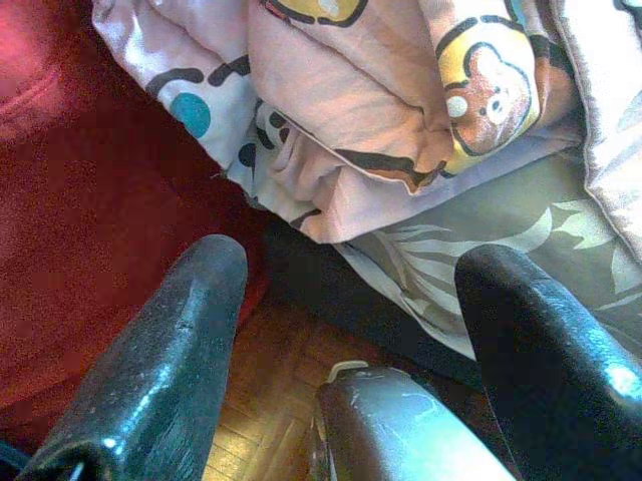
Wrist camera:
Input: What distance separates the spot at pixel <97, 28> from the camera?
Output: Roughly 245 mm from the viewpoint.
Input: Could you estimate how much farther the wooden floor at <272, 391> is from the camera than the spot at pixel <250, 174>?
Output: Something like 255 mm.
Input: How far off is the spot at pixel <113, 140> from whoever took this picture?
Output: It's 318 mm away.
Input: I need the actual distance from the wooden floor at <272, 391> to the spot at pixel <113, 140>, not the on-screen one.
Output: It's about 405 mm.
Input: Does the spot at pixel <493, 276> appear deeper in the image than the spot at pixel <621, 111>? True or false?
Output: false
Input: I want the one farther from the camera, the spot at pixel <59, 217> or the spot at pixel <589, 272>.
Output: Farther: the spot at pixel <59, 217>
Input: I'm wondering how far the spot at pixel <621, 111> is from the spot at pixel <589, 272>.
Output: roughly 104 mm
